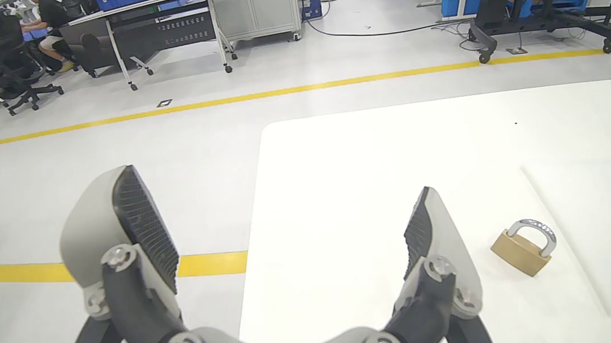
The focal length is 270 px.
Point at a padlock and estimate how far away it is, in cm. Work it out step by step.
Pixel: (524, 248)
Edges: (507, 229), (549, 261)
Span in pixels = sqrt((549 - 507)**2 + (261 - 229)**2) = 53 px
True span ~ 4.5 cm
Distance from the camera = focal length * true span / span in pixels = 270 * 4.5 / 53 = 22.9 cm
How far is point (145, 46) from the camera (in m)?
2.72
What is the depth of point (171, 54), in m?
3.45
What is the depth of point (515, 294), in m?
0.25
